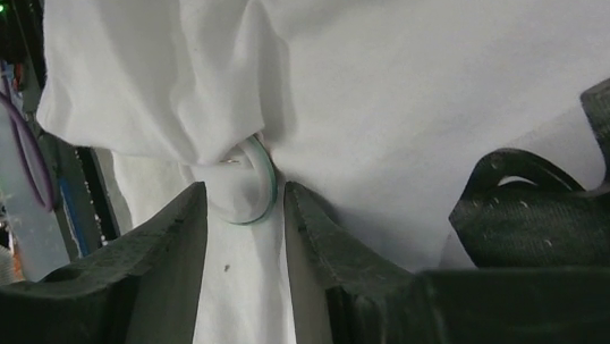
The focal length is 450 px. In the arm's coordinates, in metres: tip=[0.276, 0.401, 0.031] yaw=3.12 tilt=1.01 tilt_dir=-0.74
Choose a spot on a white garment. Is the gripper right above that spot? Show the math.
White garment: pixel (406, 21)
Spot straight below the gripper: (250, 190)
Offset right in the image ≈ 0.050 m
Offset up in the image ≈ 0.056 m
Image right, in the arm's axes = (cos(yaw), sin(yaw)) = (cos(3.12), sin(3.12)) = (-1.000, 0.022)
Image up, in the arm's axes = (-sin(yaw), cos(yaw)) = (-0.022, -1.000)
Move = offset right · image right + offset up · image up = 0.050 · (-1.000, 0.022) + 0.056 · (-0.022, -1.000) = (-0.051, -0.055) m
Target = tip + move = (0.276, 0.401) + (-0.051, -0.055) = (0.225, 0.346) m
Length of the move = √((-0.051)² + (-0.055)²) = 0.075 m
Lined up (within 0.02 m)? 0.075 ≥ 0.02, so no
